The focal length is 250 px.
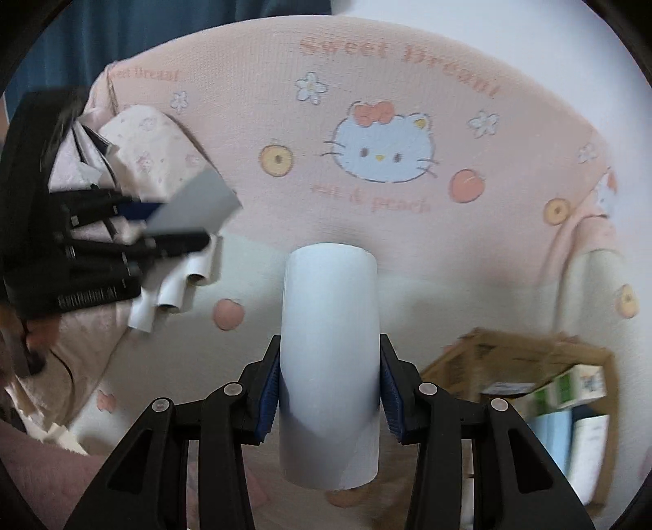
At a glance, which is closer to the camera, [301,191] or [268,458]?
[268,458]

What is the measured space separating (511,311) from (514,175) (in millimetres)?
235

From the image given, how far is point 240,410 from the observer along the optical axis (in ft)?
0.235

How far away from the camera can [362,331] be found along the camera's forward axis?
0.343 feet

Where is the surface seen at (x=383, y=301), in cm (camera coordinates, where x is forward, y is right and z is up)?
(38.0, 8.5, -4.2)

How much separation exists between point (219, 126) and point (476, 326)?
1.795ft

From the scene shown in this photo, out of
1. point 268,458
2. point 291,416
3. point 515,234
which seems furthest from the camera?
point 515,234

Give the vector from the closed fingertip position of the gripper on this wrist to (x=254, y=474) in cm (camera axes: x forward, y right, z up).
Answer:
(9.6, -9.2, -21.1)

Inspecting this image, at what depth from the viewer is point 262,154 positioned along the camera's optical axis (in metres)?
0.358

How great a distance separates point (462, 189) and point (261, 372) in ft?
1.238

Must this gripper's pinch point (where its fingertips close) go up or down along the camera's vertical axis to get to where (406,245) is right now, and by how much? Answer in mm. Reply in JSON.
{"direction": "up", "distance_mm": 82}

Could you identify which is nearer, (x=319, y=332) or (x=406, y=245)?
(x=319, y=332)

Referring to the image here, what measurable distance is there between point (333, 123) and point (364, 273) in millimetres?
308

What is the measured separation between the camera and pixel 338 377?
0.094 meters

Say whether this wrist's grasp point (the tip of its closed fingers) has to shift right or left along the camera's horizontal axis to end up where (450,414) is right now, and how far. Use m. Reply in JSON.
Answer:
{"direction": "right", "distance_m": 0.038}

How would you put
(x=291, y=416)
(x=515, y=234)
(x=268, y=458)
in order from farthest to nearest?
(x=515, y=234)
(x=268, y=458)
(x=291, y=416)

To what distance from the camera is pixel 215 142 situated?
14.21 inches

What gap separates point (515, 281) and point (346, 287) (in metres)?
0.410

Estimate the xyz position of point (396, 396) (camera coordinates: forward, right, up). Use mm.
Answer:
(80, 24, -44)

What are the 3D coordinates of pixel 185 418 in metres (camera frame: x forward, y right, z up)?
(0.064, -0.049, -0.049)

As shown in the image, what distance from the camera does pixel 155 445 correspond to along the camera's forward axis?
4.7 centimetres

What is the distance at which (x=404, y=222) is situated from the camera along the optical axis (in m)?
0.373

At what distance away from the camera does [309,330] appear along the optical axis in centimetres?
10.3

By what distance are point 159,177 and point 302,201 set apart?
9.97 inches

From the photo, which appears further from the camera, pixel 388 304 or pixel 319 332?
pixel 388 304

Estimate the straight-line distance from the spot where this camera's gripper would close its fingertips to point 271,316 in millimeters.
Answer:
245

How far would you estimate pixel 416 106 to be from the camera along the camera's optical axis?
0.963 ft
